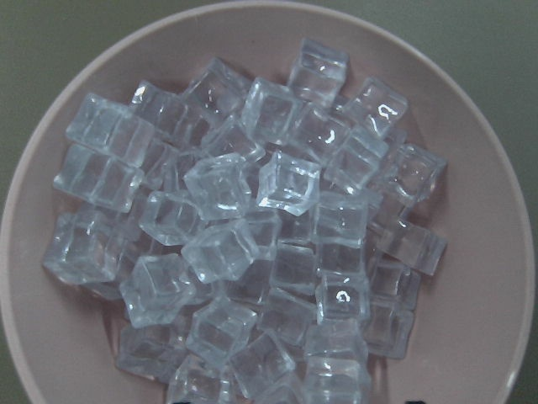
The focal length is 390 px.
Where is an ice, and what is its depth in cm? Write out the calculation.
Position in the image: (316, 79)
Endpoints: (307, 100), (328, 47)
Size in pixels = √((328 − 307)² + (100 − 47)²) = 57 px
True size ≈ 2.7 cm
Depth = focal length × true size ÷ size in pixels = 390 × 2.7 ÷ 57 = 18.5 cm
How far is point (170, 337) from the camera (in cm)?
16.7
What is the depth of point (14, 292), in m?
0.129
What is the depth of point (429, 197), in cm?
20.2
